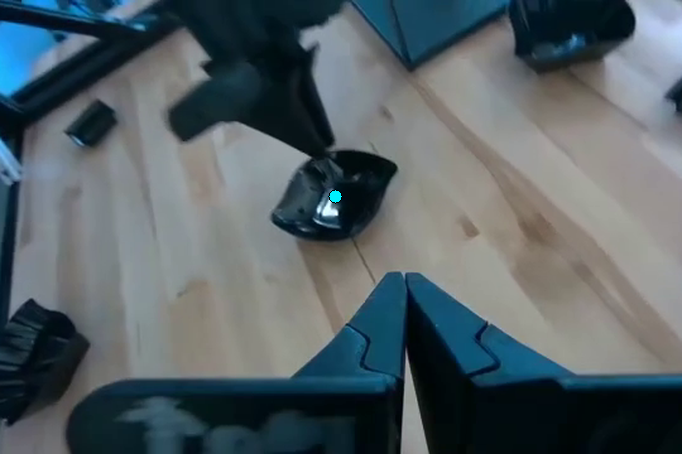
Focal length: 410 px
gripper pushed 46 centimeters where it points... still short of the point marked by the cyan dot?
no
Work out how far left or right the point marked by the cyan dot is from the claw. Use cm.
Best guess: 4.0 centimeters to the left.
